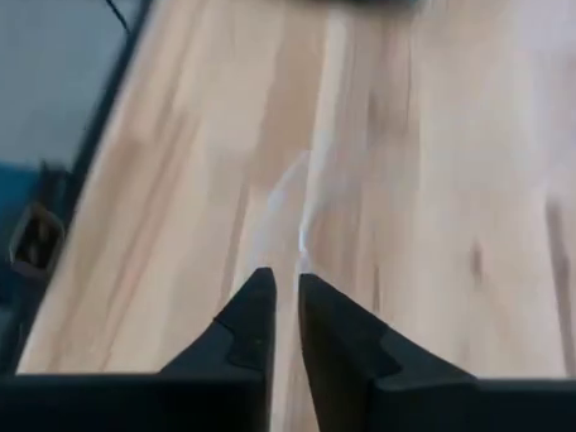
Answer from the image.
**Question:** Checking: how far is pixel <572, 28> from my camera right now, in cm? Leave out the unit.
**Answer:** 39.3

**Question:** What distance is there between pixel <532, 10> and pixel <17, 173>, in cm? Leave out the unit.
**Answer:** 62.9

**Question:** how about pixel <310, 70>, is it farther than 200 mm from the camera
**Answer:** yes

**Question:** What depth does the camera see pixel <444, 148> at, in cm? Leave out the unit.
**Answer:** 34.3

